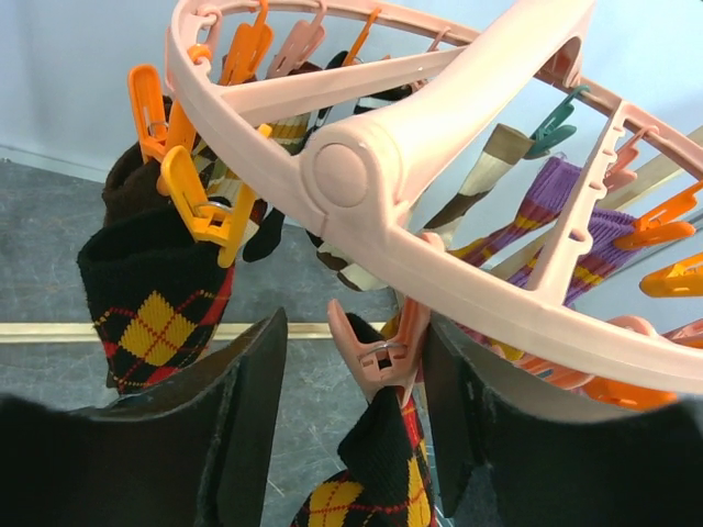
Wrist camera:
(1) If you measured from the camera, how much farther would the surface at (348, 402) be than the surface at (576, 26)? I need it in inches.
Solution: 17.0 in
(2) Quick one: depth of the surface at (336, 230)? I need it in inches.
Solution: 4.5 in
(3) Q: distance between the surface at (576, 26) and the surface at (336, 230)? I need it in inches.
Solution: 6.5 in
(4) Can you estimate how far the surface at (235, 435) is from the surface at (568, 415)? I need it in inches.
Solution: 2.3 in
